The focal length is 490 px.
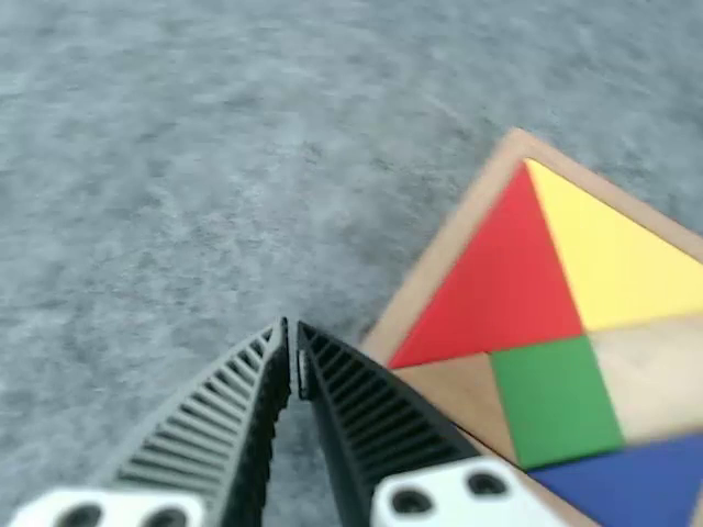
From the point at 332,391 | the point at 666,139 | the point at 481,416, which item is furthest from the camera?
the point at 666,139

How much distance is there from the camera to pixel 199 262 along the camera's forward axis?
0.17 metres

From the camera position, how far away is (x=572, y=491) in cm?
14.6

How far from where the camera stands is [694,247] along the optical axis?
0.17 m

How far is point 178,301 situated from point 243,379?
0.203 ft

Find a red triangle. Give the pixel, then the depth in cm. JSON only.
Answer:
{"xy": [493, 286], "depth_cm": 16.7}

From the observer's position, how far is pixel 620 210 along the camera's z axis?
17.8 centimetres

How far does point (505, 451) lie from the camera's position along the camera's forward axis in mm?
149

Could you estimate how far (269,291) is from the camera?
16.5cm

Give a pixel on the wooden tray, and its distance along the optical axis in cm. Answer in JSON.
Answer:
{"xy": [445, 257], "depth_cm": 17.0}

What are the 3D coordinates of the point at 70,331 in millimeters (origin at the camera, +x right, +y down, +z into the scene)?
(-87, 20, 156)

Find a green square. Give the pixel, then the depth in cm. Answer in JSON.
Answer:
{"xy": [556, 401], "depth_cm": 15.4}

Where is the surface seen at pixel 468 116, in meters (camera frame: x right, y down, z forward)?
(0.047, -0.059, 0.194)

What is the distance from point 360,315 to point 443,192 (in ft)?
0.18

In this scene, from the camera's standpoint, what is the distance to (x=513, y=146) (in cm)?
18.5

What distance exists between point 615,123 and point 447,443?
0.16m

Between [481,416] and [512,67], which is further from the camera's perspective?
[512,67]

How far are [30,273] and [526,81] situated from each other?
0.640 ft

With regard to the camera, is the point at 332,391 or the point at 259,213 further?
the point at 259,213

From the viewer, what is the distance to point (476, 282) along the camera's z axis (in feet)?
0.55

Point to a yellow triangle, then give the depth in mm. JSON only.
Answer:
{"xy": [609, 257], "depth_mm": 172}
